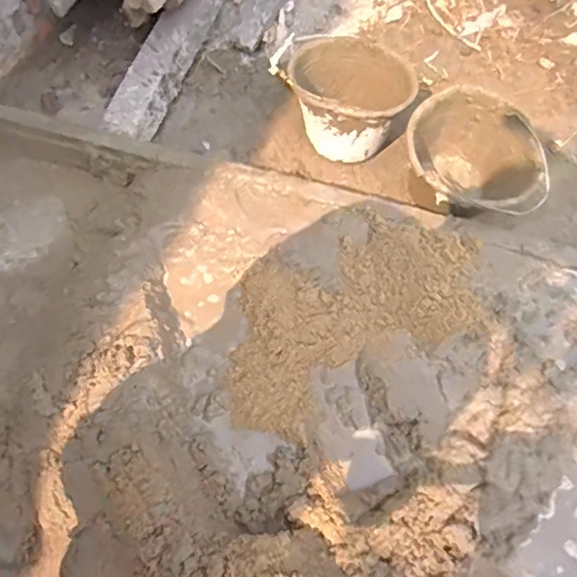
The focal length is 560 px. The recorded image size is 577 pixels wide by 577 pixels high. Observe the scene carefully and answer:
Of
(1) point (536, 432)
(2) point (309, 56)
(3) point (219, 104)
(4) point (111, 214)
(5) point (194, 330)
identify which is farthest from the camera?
(3) point (219, 104)

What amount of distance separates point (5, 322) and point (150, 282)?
1.273 ft

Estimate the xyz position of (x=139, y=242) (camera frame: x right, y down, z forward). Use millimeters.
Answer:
(-308, -95, 1175)

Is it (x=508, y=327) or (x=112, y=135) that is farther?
(x=112, y=135)

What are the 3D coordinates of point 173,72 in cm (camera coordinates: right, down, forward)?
(-30.6, -57.6, 150.7)

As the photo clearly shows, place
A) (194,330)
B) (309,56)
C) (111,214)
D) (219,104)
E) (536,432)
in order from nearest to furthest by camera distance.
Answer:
(536,432), (194,330), (111,214), (309,56), (219,104)

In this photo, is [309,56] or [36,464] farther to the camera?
[309,56]

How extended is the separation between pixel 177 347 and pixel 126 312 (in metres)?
0.117

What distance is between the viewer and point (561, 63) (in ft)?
5.333

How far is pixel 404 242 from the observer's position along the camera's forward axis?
1166 millimetres

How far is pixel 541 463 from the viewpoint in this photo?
3.282 feet

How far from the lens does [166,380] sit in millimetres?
1035

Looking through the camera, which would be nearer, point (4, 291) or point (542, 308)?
point (542, 308)

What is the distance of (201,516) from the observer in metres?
0.938

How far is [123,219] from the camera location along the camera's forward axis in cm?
124.0

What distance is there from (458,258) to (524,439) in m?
0.370

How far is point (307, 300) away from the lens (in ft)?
3.684

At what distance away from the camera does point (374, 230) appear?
120.2 centimetres

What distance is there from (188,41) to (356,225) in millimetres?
726

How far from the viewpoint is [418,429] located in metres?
1.024

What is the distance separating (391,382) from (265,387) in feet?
0.777

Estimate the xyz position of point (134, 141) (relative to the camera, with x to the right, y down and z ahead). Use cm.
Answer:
(-36.1, -34.4, 132.7)

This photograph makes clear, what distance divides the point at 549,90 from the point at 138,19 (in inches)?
45.56
